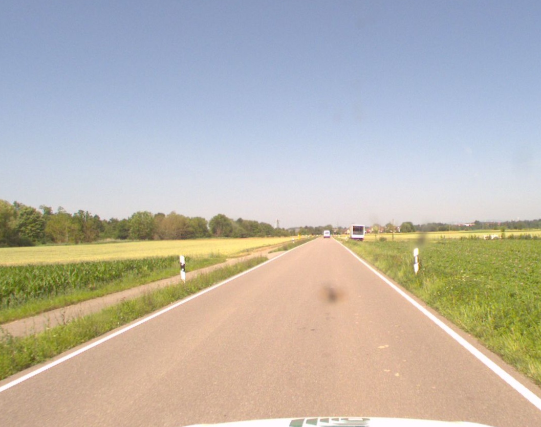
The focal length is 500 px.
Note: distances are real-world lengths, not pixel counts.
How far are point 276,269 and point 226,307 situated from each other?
11.7 m

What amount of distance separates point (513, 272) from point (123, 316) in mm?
13534

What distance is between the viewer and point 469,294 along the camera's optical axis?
871 cm

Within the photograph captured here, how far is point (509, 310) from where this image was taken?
23.4 ft

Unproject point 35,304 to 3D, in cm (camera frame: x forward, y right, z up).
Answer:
(1515, -671, -262)

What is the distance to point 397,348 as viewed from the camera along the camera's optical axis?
6.23 m

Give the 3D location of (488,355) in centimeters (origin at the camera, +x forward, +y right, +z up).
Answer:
(573, 266, -170)

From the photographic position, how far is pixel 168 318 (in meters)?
10.00

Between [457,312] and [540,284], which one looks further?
[540,284]

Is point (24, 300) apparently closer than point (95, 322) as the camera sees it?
No

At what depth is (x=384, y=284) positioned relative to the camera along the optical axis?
14.3 meters

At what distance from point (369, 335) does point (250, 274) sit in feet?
44.3

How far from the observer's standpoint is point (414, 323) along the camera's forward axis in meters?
8.09

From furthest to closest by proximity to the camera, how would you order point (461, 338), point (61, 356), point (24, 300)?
point (24, 300) > point (61, 356) > point (461, 338)

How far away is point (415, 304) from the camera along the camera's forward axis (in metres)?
10.2

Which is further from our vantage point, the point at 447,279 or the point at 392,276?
the point at 392,276

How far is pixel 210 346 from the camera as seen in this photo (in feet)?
23.0

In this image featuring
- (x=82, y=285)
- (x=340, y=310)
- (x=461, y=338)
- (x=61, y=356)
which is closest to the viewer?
(x=461, y=338)

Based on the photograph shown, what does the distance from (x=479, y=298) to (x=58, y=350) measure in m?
6.70

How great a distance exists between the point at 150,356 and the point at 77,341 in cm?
194

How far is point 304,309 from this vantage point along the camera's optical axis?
972 cm

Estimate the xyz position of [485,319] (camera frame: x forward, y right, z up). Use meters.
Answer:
(7.13, 3.26, -1.58)

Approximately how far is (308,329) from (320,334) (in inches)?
20.5
